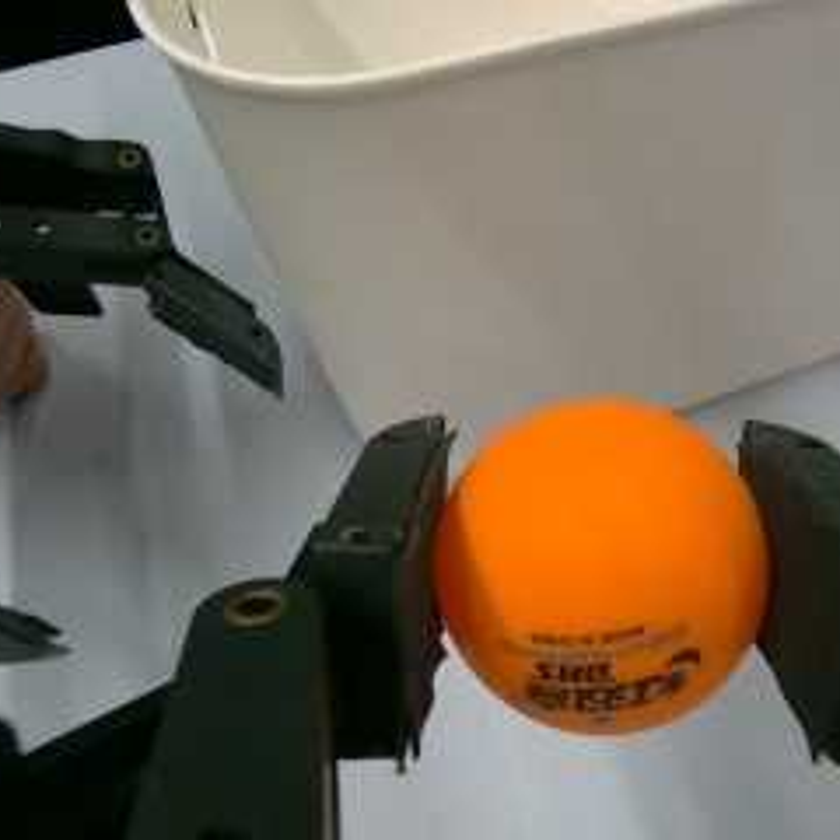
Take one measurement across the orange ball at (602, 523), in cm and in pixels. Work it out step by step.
True size ≈ 3.8 cm
Edge pixels: (602, 400), (602, 733)
Apparent size = 733 - 400 = 333 px
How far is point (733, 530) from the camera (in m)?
0.084
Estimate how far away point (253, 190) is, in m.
0.129
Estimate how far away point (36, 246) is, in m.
0.181
